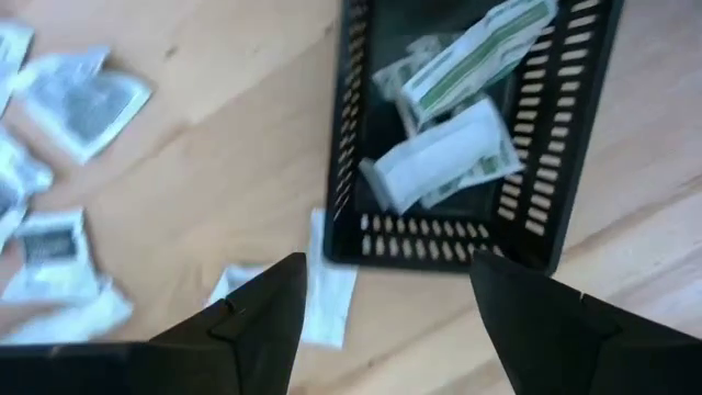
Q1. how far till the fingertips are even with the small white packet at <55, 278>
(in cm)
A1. Approximately 7.9 cm.

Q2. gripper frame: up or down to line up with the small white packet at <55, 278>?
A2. Down.

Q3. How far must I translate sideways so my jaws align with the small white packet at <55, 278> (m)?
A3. Left by 0.184 m.

